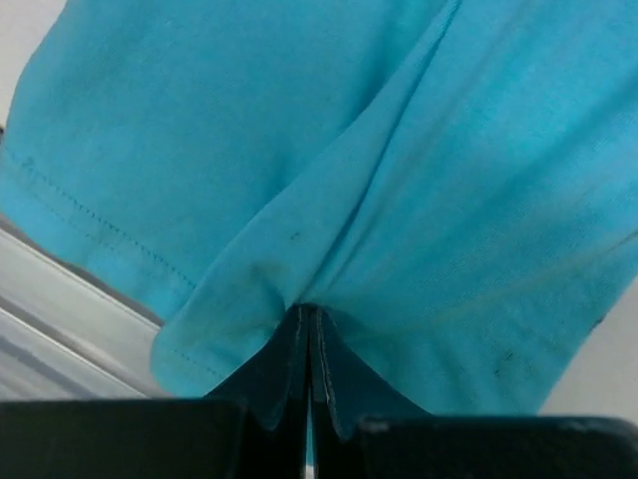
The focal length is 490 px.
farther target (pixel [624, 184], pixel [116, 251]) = pixel [116, 251]
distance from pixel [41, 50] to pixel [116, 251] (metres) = 0.057
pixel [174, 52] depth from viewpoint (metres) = 0.128
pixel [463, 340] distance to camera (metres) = 0.142
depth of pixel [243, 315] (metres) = 0.144
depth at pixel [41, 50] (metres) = 0.129
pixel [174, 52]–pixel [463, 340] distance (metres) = 0.112
